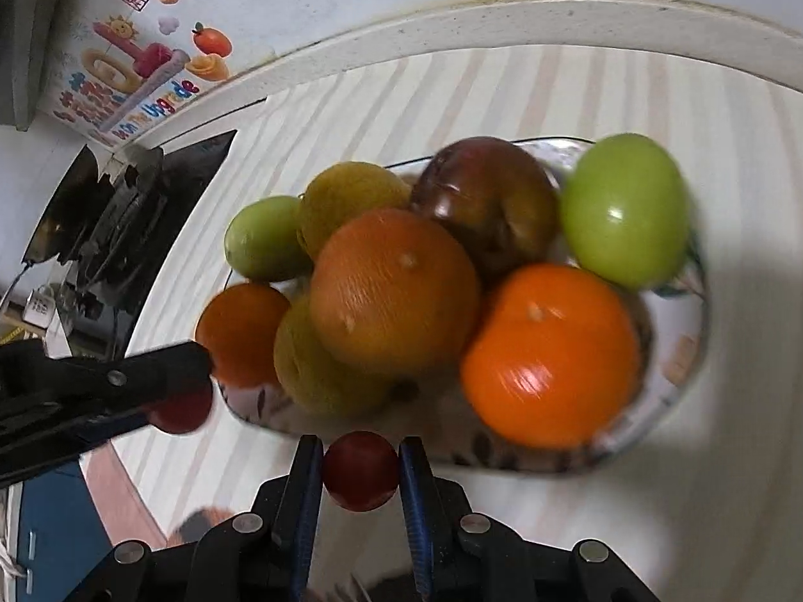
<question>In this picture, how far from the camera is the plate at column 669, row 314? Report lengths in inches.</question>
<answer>4.7 in</answer>
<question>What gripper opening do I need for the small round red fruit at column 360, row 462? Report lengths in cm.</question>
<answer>2.5 cm</answer>
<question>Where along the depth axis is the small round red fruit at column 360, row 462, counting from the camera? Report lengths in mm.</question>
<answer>117 mm</answer>
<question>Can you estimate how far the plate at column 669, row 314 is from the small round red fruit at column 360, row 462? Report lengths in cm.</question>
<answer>12.9 cm</answer>
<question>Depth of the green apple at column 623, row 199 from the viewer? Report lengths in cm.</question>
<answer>10.3 cm</answer>
